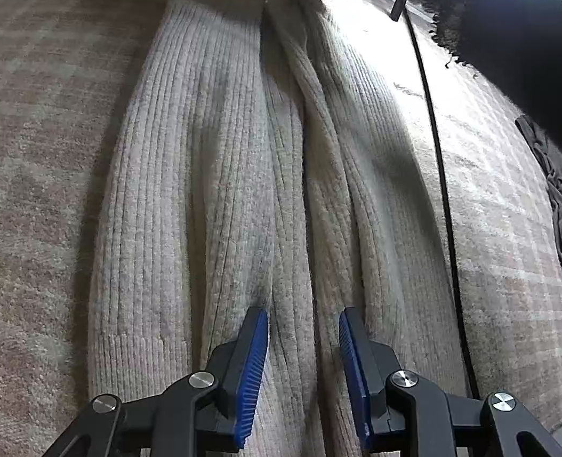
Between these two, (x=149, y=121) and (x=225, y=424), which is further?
(x=149, y=121)

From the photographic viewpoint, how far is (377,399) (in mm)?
71

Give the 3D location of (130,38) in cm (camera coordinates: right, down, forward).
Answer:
(-11.5, -14.0, 19.7)

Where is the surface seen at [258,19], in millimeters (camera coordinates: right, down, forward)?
(-19, -151, 204)

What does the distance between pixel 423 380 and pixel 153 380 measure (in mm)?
84

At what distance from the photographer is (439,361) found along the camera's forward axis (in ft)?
0.464

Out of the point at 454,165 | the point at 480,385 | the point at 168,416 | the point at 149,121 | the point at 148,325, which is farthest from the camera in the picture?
the point at 454,165

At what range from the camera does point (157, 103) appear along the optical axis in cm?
13.9

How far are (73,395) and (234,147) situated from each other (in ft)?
0.423

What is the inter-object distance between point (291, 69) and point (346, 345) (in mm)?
164

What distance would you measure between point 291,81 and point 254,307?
0.138 metres

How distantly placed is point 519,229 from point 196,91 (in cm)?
32.4

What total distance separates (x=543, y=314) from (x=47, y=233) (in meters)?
0.395

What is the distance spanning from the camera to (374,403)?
70 mm

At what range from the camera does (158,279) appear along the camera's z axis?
0.363ft

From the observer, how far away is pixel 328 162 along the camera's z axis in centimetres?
15.8

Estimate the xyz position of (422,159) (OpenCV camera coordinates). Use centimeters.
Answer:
(11.6, -5.7, 24.9)

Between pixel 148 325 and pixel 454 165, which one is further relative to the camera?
pixel 454 165

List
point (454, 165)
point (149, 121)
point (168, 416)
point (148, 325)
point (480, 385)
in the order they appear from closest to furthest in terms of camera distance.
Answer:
point (168, 416) < point (148, 325) < point (149, 121) < point (480, 385) < point (454, 165)

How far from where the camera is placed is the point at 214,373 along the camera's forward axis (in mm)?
83

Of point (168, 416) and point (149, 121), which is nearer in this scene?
point (168, 416)

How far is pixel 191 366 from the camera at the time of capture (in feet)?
0.344

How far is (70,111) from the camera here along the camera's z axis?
0.523 ft
